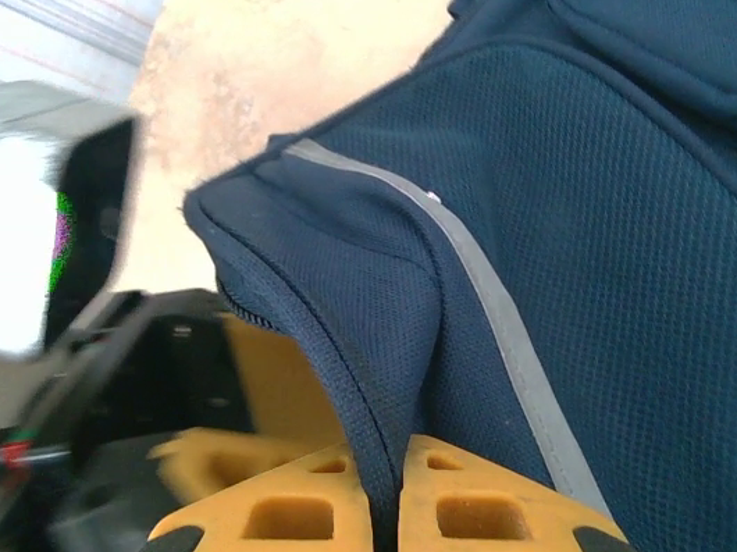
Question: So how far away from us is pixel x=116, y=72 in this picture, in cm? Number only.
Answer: 62.1

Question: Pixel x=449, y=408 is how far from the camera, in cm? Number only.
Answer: 10.7

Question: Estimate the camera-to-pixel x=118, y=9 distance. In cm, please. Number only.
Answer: 59.4

